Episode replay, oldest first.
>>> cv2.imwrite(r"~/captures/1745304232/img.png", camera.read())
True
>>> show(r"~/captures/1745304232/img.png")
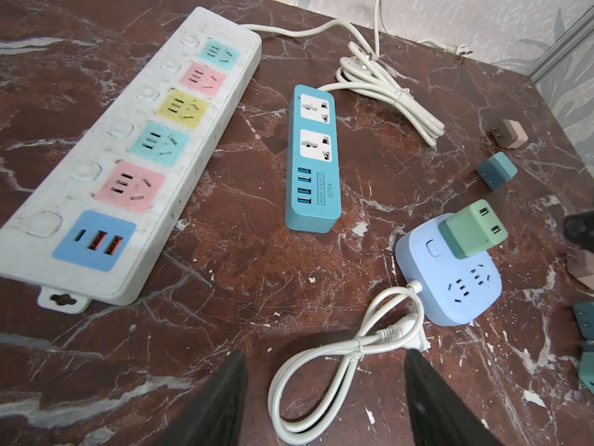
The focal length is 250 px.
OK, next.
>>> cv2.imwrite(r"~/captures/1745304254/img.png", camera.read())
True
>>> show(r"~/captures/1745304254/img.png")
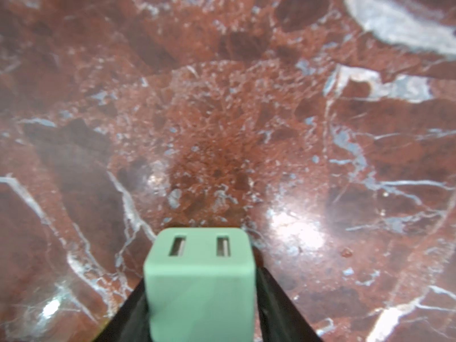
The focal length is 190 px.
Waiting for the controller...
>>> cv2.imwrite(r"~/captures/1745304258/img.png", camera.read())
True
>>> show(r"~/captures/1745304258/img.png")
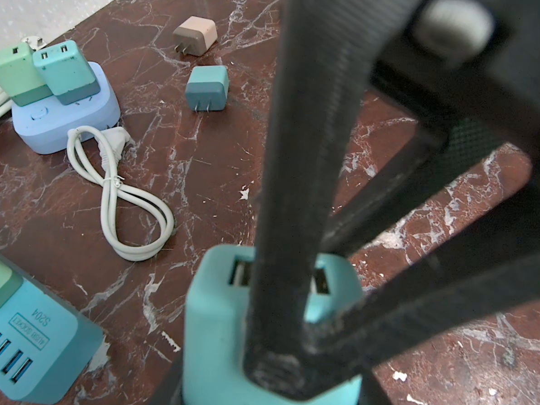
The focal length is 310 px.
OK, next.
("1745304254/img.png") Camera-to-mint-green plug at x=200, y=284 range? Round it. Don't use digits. three inches
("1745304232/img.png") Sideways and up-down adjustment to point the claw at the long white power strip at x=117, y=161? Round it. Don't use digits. six inches left, then two inches up
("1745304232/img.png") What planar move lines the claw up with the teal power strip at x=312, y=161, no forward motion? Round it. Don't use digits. zero inches left, then one inch up
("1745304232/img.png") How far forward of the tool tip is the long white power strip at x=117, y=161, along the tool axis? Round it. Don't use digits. five inches
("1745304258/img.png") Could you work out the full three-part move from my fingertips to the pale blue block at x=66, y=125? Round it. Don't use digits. eight inches left, then zero inches up, then ten inches forward
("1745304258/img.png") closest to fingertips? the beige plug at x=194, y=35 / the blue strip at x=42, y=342 the blue strip
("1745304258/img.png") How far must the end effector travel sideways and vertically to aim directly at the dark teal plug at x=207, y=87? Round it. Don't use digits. three inches left, then one inch up
